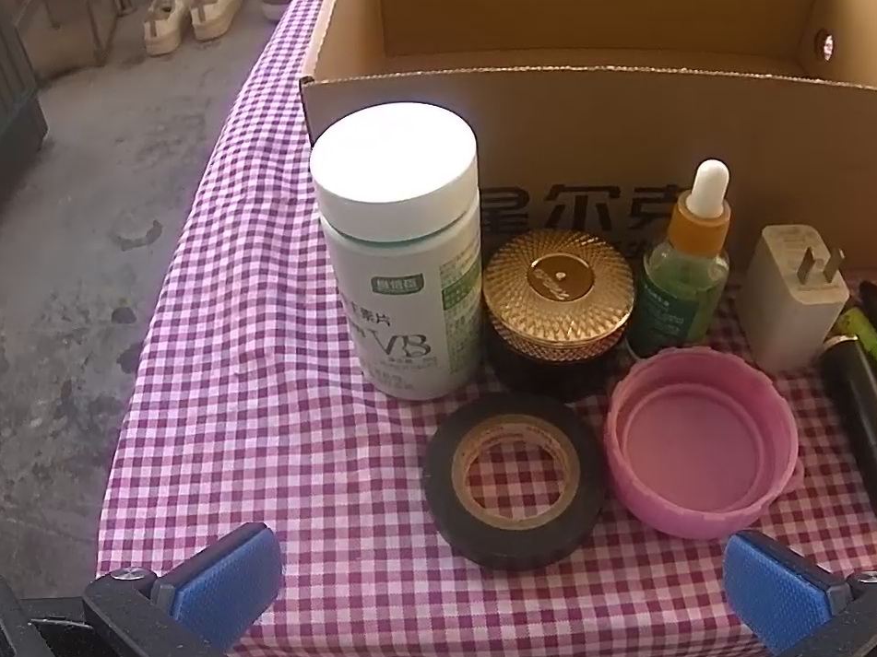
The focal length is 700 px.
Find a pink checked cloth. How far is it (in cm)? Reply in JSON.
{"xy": [256, 417], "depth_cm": 26.0}
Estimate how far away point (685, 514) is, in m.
0.22
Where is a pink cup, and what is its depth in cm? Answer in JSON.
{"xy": [702, 434], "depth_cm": 25.3}
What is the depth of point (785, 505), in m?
0.24
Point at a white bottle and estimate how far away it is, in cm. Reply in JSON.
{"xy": [395, 172], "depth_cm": 18.8}
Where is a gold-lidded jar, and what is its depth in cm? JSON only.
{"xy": [558, 289], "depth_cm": 24.1}
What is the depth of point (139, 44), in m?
1.31
